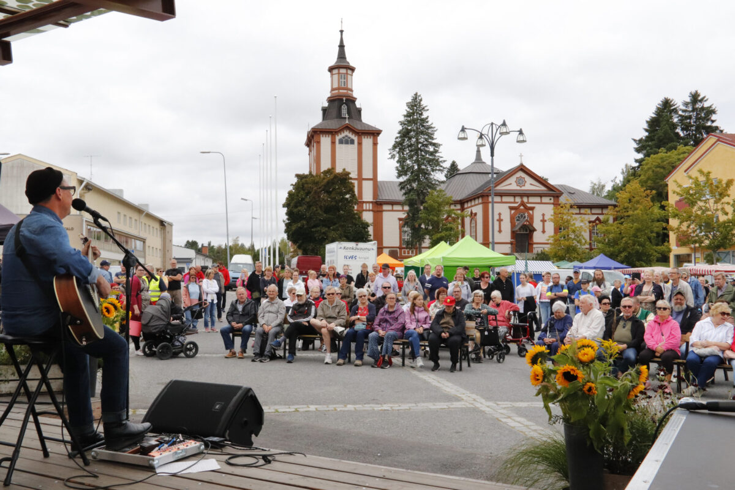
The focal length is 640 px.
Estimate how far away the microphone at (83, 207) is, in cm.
444.1
